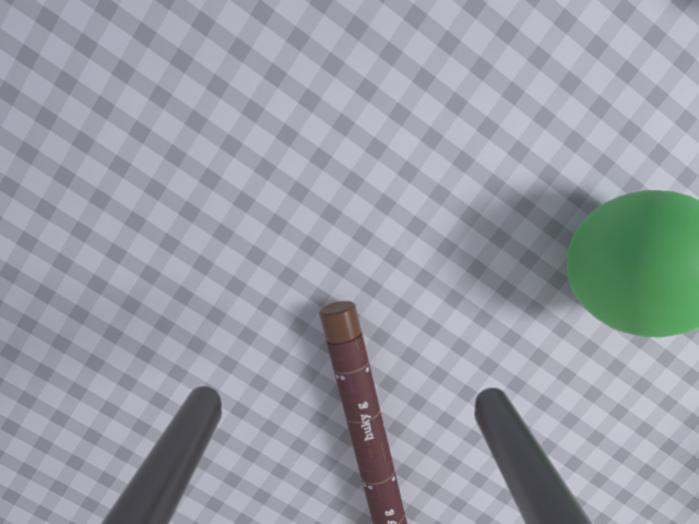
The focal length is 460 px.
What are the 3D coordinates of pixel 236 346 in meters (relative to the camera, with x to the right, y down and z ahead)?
(-0.052, 0.039, 0.211)

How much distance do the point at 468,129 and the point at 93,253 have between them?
0.170 m

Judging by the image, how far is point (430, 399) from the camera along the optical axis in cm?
21.9

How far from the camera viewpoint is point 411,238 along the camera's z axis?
20.3cm

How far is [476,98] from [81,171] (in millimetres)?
169

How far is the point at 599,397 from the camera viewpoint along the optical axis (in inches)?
8.72

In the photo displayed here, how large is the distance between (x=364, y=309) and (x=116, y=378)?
12.0 centimetres

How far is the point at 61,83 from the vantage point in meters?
0.186

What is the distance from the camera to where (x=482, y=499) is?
0.760ft

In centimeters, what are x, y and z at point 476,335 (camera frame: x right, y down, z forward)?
(5.9, 3.4, 21.3)

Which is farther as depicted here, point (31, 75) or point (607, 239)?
point (31, 75)

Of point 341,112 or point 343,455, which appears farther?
point 343,455

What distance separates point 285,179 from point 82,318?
11.2 centimetres

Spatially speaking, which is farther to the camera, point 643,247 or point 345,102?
point 345,102

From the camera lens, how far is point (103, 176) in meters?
0.194

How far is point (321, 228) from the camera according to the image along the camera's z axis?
7.91 inches

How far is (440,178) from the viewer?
0.649 ft
